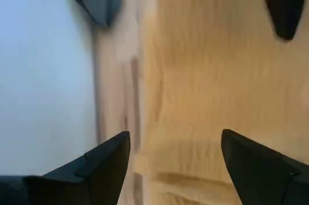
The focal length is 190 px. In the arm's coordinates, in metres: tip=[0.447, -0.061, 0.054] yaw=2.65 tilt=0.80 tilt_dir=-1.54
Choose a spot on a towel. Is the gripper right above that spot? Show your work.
Towel: pixel (217, 87)
Spot straight below the gripper: (205, 148)
Error right in the picture ~ 0.016 m
Error up in the picture ~ 0.051 m
Picture right, in the arm's axes = (cos(yaw), sin(yaw)) = (cos(2.65), sin(2.65)) = (-0.882, 0.472)
Picture up, in the arm's axes = (-sin(yaw), cos(yaw)) = (-0.472, -0.882)
Move = error right * picture right + error up * picture up = 0.016 * (-0.882, 0.472) + 0.051 * (-0.472, -0.882) = (-0.038, -0.037) m
Goal = tip + move = (0.447, -0.061) + (-0.038, -0.037) = (0.409, -0.098) m
Length of the move = sqrt((-0.038)**2 + (-0.037)**2) = 0.053 m
Lined up (within 0.02 m)? 0.053 >= 0.02, so no
